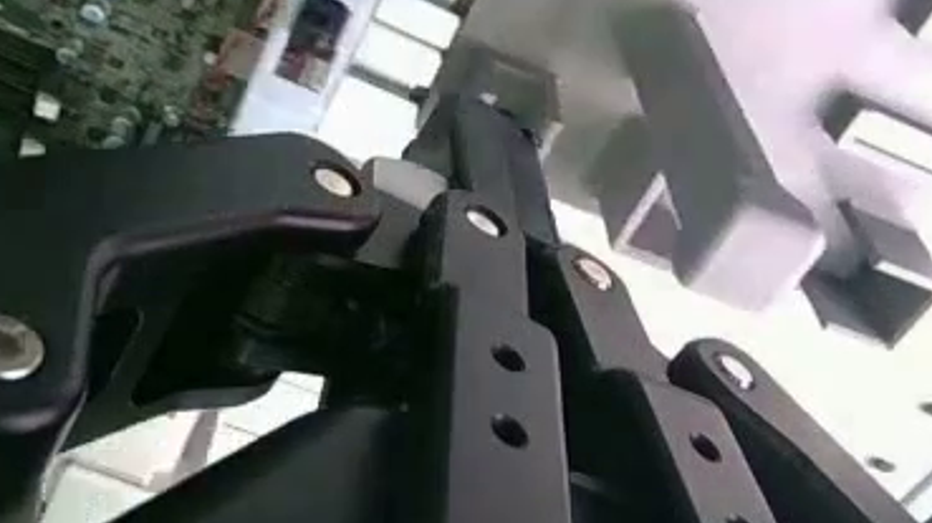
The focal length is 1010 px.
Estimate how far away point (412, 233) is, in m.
0.125
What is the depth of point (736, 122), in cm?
28.4
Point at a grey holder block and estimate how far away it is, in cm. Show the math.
Position in the image: (877, 304)
Endpoints: (853, 333), (903, 226)
Size in pixels = √((903 - 853)² + (333 - 226)²) = 118 px
Physical size ≈ 4.7 cm
Depth = focal length · physical size / size in pixels = 1010 · 4.7 / 118 = 40.2 cm
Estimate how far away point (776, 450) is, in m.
0.112
